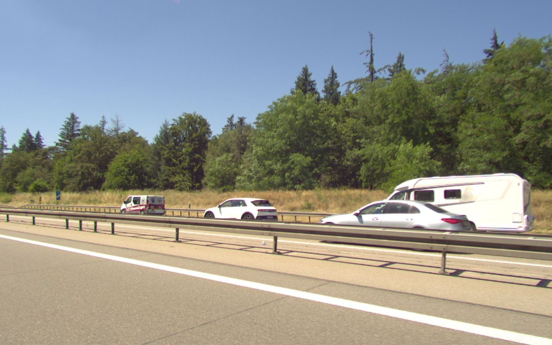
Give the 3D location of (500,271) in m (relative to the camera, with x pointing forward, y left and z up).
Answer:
(7.65, -4.23, -1.82)

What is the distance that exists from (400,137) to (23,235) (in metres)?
33.0

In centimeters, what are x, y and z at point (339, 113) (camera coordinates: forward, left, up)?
(4868, -756, 688)

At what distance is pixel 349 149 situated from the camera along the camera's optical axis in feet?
146

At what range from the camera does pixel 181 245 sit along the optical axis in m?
11.5

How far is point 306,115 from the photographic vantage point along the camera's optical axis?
4326 centimetres

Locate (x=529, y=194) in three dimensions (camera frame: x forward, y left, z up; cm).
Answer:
(1621, -1000, -87)

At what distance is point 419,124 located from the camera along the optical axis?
40.4 meters

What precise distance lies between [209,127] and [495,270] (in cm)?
7387

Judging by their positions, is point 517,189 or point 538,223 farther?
point 517,189

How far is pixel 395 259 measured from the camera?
30.4ft

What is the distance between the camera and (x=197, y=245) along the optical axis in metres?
11.6

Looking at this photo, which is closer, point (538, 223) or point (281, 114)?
point (538, 223)

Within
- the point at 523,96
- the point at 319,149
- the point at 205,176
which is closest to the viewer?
the point at 523,96

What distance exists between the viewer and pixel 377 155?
40141 millimetres

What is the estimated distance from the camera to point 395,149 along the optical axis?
39.0 m

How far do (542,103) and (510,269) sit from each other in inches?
1075

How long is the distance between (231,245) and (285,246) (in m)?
1.60

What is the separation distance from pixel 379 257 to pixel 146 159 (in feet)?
248

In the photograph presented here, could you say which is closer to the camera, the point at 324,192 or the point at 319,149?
the point at 324,192

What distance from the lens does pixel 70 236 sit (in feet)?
47.8

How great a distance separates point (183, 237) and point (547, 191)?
14.1 meters

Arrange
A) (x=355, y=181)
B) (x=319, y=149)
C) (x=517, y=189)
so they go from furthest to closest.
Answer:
(x=355, y=181) → (x=319, y=149) → (x=517, y=189)
